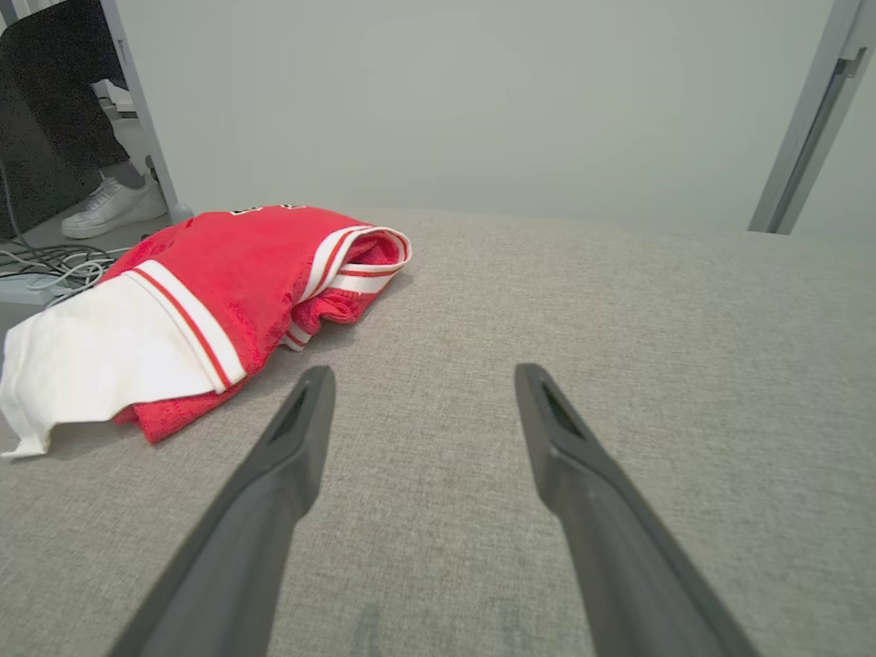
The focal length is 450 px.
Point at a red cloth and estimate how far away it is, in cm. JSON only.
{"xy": [267, 270], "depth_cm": 24.2}
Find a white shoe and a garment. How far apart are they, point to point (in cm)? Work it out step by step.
White shoe: at (119, 206), depth ≈ 132.1 cm
Garment: at (230, 284), depth ≈ 24.5 cm
Difference across the image ≈ 92.2 cm
Depth difference = 132.1 - 24.5 = 107.6 cm
Distance = √(difference across the image² + depth difference²) = √(92.2² + 107.6²) = 141.7 cm
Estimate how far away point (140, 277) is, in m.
0.257
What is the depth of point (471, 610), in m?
0.156
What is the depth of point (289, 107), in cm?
68.4
